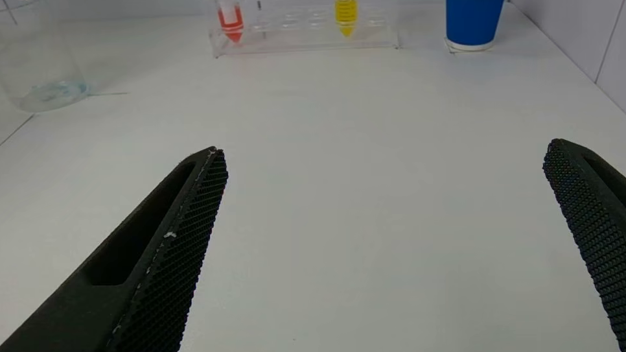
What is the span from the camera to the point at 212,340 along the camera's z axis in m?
0.242

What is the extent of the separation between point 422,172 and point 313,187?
0.290ft

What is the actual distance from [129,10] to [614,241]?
0.764m

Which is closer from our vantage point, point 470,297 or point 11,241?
point 470,297

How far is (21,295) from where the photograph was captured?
0.928 feet

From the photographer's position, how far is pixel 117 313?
0.243 feet

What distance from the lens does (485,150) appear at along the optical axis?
35.0 cm

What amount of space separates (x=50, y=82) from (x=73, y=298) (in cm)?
46.5

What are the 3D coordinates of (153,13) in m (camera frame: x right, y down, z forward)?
(-0.254, -0.262, 0.703)

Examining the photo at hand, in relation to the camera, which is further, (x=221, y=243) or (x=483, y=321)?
(x=221, y=243)

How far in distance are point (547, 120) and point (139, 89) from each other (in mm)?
434

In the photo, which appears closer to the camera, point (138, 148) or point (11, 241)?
point (11, 241)

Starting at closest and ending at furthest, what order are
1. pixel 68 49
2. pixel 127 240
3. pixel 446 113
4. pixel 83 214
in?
pixel 127 240 → pixel 83 214 → pixel 446 113 → pixel 68 49

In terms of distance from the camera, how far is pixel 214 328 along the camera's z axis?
24.8cm

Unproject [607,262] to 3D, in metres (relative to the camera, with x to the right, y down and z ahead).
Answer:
(0.065, 0.019, 0.087)

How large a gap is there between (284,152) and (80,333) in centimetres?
30.8

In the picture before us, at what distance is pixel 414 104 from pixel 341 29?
169 mm

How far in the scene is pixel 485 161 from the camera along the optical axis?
1.108 ft

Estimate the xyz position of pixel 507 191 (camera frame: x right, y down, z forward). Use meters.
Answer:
(0.148, 0.012, 0.307)

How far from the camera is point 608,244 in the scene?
8.6cm

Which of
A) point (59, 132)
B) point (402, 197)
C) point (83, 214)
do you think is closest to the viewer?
point (402, 197)

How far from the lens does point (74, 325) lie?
0.238 feet

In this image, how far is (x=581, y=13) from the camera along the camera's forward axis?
435 millimetres
